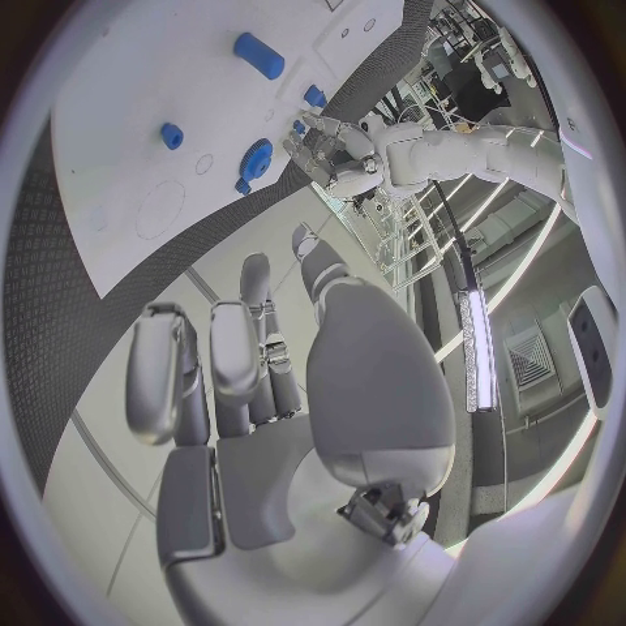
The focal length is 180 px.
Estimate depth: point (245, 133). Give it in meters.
0.167 m
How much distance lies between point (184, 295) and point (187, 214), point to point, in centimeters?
97.1 cm
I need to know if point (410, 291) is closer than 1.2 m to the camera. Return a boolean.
false
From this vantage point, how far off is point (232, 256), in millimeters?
1081 mm
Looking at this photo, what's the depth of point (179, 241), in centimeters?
21.7 cm
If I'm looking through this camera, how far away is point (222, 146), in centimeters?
15.3 cm
